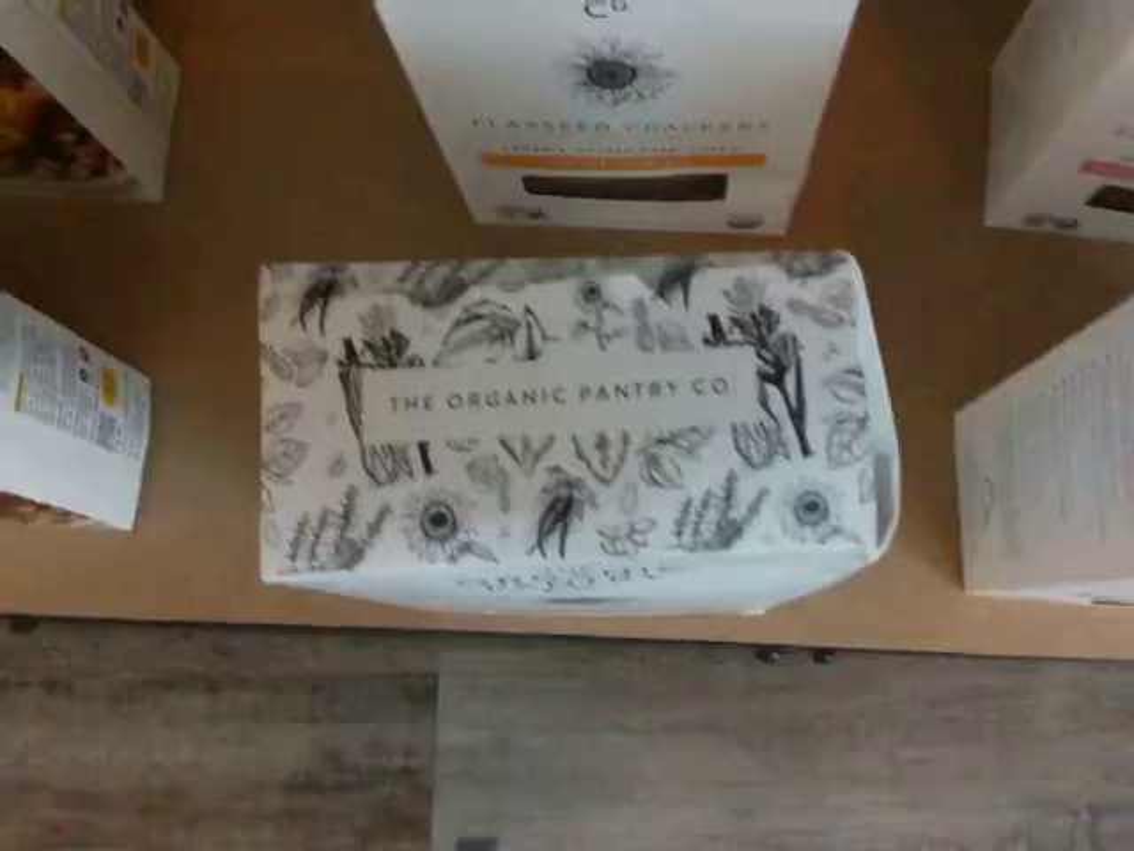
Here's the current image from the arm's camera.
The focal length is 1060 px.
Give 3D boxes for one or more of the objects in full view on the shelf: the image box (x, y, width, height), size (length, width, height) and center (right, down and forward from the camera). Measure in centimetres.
white food box: [260, 252, 638, 361]; [12.3, 6.5, 19.4]; [0.6, 1.8, 29.4] cm

